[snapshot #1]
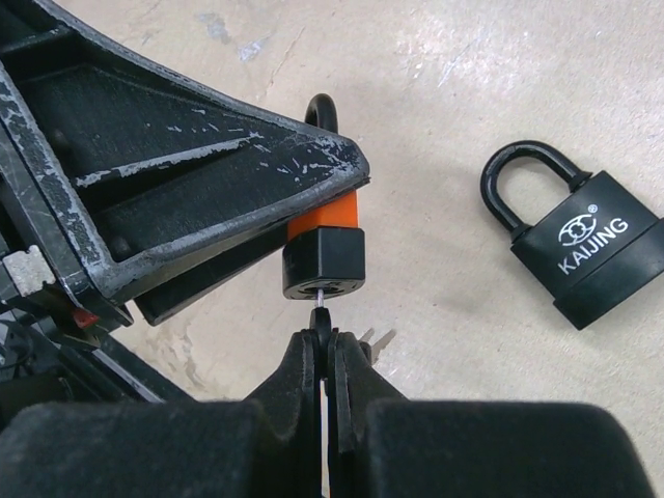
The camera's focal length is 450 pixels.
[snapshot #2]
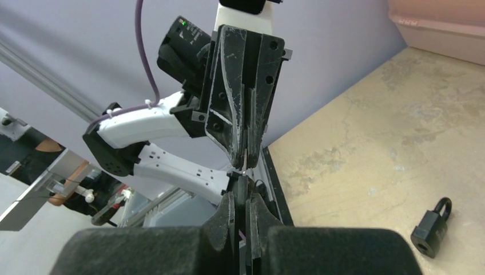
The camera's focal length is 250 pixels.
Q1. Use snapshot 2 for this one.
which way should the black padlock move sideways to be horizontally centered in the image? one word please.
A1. left

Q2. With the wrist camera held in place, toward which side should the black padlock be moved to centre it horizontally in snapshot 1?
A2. left

